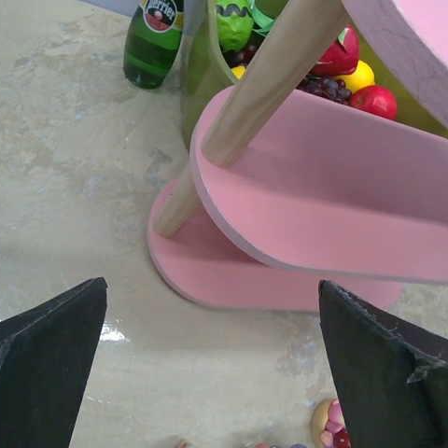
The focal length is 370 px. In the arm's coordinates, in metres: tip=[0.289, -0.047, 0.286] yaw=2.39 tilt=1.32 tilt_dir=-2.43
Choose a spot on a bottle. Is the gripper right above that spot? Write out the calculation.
Bottle: at (151, 42)
Where the gripper would land: (116, 357)
Gap right in the picture ≈ -0.017 m (measured parallel to the ground, though from here the point appears right of the landing spot)
Gap up in the picture ≈ 0.363 m
Picture right, in the arm's axes = (cos(yaw), sin(yaw)) = (cos(2.39), sin(2.39)) = (-0.731, 0.683)
Picture up, in the arm's axes = (-sin(yaw), cos(yaw)) = (-0.683, -0.731)
Move = gap right × picture right + gap up × picture up = -0.017 × (-0.731, 0.683) + 0.363 × (-0.683, -0.731) = (-0.236, -0.277) m
New position = tip + move = (0.289, -0.047) + (-0.236, -0.277) = (0.053, -0.324) m
Length of the move = √((-0.236)² + (-0.277)²) = 0.364 m
Lined up (within 0.02 m)? 0.364 ≥ 0.02, so no
